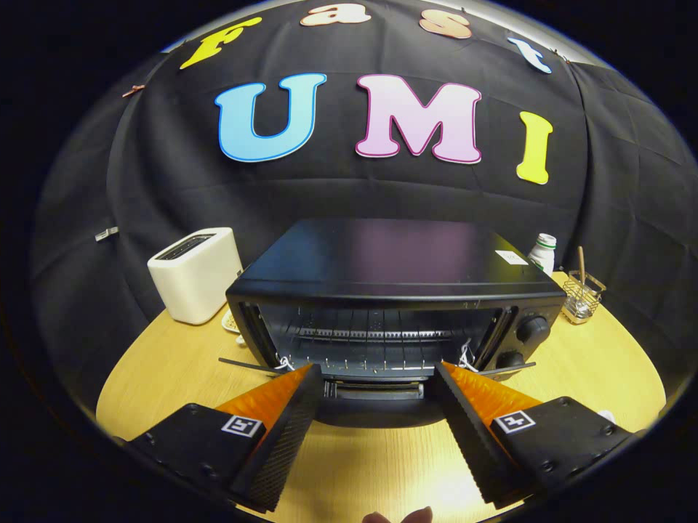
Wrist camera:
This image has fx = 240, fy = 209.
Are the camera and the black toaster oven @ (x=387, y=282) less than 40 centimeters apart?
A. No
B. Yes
B. Yes
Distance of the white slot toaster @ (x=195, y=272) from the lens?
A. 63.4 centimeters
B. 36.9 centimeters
B. 36.9 centimeters
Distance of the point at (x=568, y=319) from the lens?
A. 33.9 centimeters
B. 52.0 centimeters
A. 33.9 centimeters
